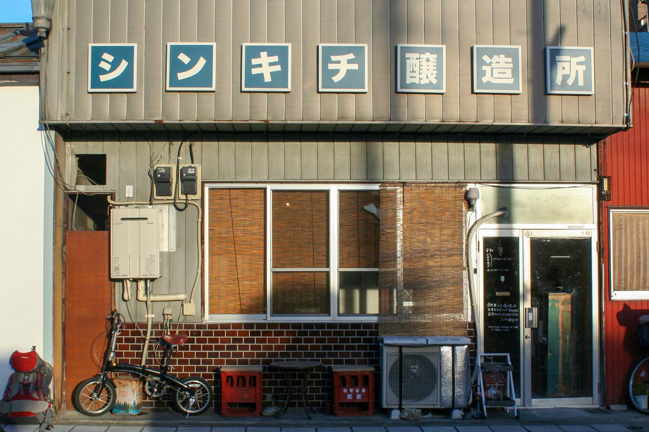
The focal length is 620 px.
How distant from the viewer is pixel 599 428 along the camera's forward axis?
717cm

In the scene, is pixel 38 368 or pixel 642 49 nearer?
pixel 38 368

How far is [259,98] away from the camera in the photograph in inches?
292

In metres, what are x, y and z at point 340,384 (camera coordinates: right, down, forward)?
(0.20, 2.05, 7.48)

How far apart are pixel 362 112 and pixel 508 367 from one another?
3609 mm

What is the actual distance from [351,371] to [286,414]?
964 mm

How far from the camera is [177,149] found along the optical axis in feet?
26.0

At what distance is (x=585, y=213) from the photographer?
26.7 ft

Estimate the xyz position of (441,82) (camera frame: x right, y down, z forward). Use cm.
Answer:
(141, -160, 750)

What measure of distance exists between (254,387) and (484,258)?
3337mm

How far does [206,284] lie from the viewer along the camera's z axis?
7828mm

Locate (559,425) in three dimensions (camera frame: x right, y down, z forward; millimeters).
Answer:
(2742, 2453, 7259)

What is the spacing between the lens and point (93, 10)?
7.50m

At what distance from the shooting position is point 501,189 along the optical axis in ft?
26.5

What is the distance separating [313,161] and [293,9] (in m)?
1.86

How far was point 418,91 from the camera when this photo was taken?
294 inches

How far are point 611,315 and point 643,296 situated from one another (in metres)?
0.52

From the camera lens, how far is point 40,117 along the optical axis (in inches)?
292

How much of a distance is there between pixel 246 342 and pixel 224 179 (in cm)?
209
